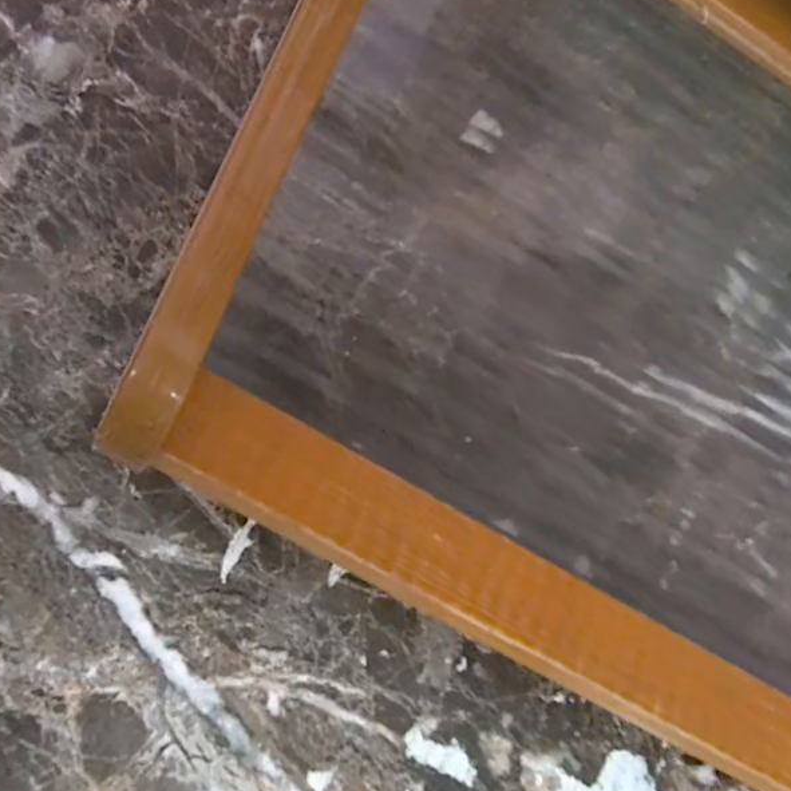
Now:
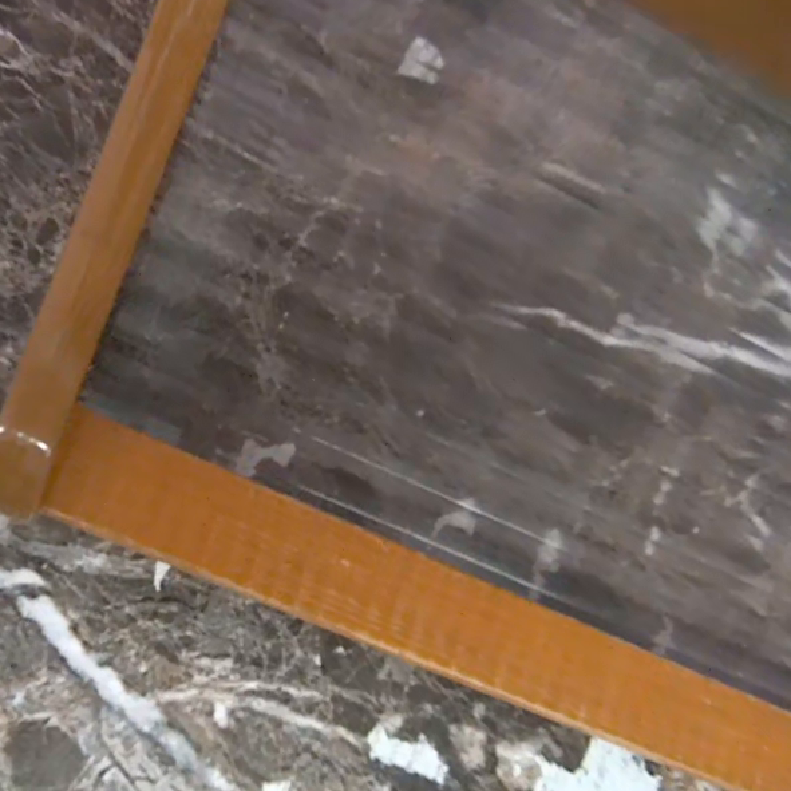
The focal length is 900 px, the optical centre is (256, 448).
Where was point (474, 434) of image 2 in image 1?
[515, 462]
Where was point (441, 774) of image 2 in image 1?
[469, 777]
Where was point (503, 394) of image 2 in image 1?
[541, 431]
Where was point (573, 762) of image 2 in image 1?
[590, 776]
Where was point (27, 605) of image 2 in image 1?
[105, 586]
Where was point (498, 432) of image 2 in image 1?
[536, 463]
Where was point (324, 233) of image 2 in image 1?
[391, 271]
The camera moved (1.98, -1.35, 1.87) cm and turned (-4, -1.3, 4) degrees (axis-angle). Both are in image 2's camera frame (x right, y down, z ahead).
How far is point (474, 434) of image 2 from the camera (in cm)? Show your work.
Match in image 1: (515, 462)
Lens distortion: small
With the camera's turn undone = (515, 462) rotated by (4, 1.3, -4) degrees = (536, 380)
Parallax in x = 536 - 474 = 62 px
Pixels from centre = 536 - 256 = 280 px
Depth = (focal length × move right - pixels from centre × move ahead) / parallax = (900 × 1.98 - 280 × 1.87) / 62 = (1782 - 523.6) / 62 = 1258.4 / 62 = 20.3 cm
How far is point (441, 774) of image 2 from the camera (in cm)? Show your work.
Match in image 1: (469, 777)
Lens distortion: small, but non-square pixels can throw off triangulation
Estimated depth ≈ 20.5 cm
